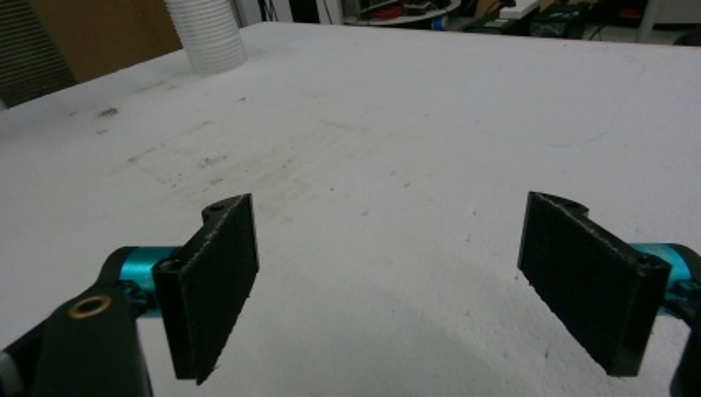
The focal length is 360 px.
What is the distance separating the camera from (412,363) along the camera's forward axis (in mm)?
127

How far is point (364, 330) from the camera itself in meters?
0.140

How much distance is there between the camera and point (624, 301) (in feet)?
0.218

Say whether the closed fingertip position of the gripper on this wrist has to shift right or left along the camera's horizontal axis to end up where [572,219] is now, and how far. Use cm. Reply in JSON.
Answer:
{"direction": "right", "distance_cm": 4.1}

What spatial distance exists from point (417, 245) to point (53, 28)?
1.677 meters

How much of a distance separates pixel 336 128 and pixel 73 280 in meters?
0.188

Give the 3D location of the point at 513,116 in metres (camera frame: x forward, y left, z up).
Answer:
(0.251, -0.115, 0.057)

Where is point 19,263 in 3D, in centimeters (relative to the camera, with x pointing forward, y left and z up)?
(20.2, 18.7, -3.7)

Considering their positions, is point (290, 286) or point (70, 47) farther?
point (70, 47)

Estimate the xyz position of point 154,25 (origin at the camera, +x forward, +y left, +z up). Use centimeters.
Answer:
(155.6, 85.2, 75.2)

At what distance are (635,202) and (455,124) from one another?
118mm

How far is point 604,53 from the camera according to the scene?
0.317 meters

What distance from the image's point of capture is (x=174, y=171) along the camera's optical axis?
260 mm

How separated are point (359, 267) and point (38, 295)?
0.163 metres

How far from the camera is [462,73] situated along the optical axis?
12.91 inches

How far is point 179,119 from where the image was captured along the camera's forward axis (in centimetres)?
33.7

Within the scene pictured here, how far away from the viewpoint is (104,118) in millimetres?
371

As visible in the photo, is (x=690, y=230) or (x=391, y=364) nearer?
(x=391, y=364)

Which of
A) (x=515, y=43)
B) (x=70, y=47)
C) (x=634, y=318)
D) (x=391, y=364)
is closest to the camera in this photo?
(x=634, y=318)

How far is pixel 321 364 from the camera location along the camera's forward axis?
0.131m

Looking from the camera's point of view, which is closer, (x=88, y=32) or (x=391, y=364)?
(x=391, y=364)

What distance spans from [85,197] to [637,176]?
13.41 inches

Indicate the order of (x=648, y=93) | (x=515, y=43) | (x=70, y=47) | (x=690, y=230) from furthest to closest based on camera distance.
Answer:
1. (x=70, y=47)
2. (x=515, y=43)
3. (x=648, y=93)
4. (x=690, y=230)

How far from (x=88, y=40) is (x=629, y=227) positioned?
69.86 inches

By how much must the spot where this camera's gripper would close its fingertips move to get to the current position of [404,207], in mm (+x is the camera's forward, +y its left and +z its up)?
(80, -20, 1)

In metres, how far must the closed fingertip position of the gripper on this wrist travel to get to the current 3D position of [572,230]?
0.052

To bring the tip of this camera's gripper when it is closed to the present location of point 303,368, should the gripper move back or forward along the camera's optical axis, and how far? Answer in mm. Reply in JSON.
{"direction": "forward", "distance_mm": 19}
